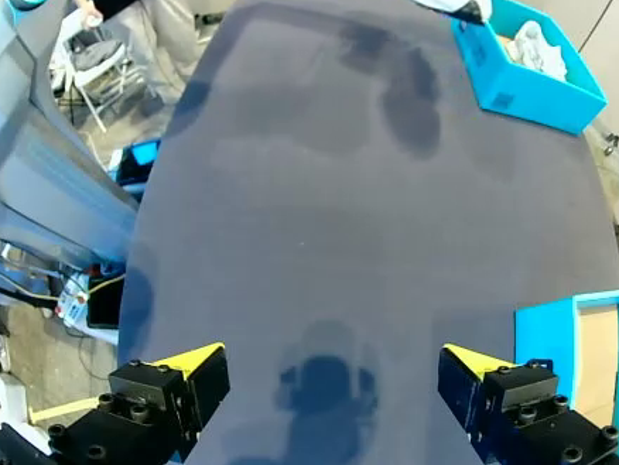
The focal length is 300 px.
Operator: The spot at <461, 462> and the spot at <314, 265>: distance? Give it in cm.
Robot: That's roughly 39.1 cm.
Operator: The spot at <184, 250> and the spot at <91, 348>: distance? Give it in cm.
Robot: That's roughly 132.1 cm.
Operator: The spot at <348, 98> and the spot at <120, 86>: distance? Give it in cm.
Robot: That's roughly 213.9 cm.
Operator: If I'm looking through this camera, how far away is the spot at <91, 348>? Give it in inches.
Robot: 45.8 in.
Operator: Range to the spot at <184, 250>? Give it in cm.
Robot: The depth is 45.0 cm.
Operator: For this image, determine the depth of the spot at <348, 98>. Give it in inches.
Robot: I'd estimate 20.8 in.
